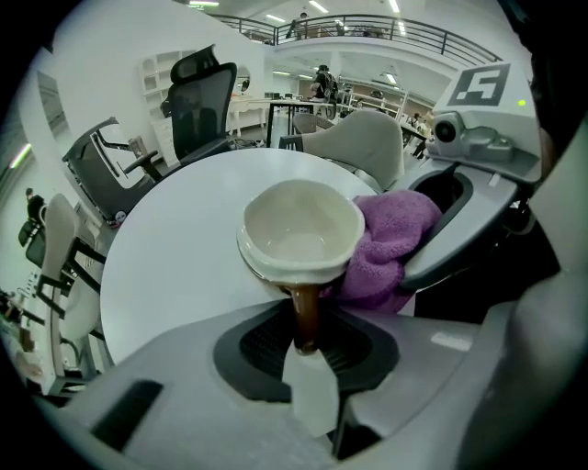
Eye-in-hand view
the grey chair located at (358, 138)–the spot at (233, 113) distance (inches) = 132.1
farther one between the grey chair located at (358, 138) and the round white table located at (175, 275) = grey chair
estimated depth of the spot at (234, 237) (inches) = 6.7
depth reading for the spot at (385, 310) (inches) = 2.9
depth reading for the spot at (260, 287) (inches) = 5.3
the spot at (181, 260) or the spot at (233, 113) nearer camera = spot at (181, 260)
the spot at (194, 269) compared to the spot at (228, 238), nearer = spot at (194, 269)
